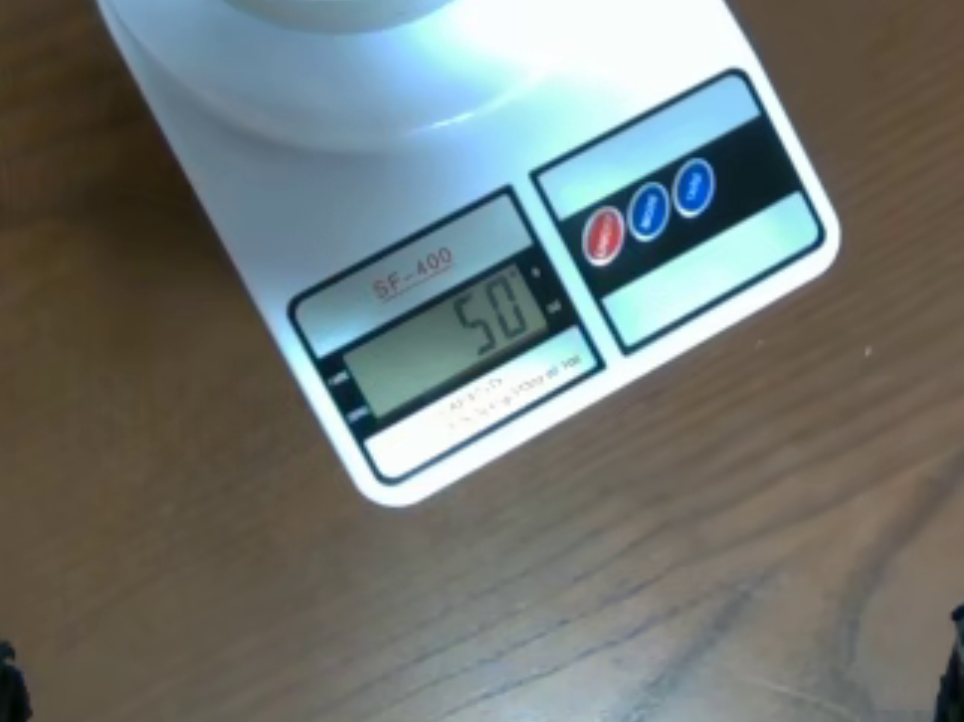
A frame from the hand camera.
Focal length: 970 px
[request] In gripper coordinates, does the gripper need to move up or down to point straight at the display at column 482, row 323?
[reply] down
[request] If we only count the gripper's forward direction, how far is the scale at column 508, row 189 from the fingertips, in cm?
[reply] 17.9
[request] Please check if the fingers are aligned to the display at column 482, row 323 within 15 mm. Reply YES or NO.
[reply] NO
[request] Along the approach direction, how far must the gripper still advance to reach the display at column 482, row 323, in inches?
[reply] 6.4
